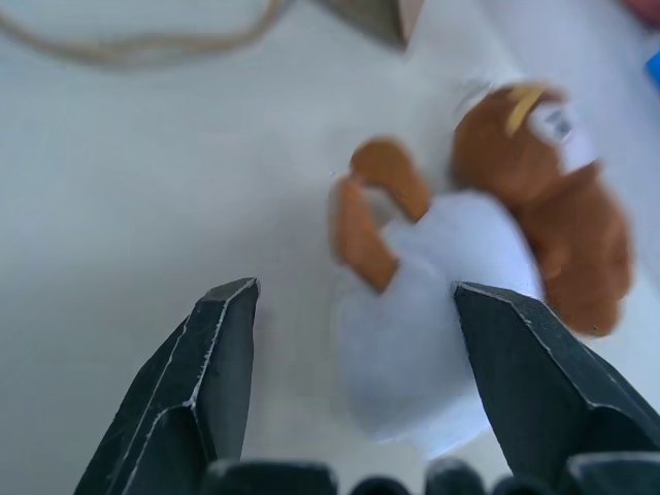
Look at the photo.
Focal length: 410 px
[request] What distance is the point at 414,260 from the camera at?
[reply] 10.8 cm
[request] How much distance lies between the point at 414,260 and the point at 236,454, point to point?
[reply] 6.2 cm
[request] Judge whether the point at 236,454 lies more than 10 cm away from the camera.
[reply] No
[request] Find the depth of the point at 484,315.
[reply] 9.1 cm
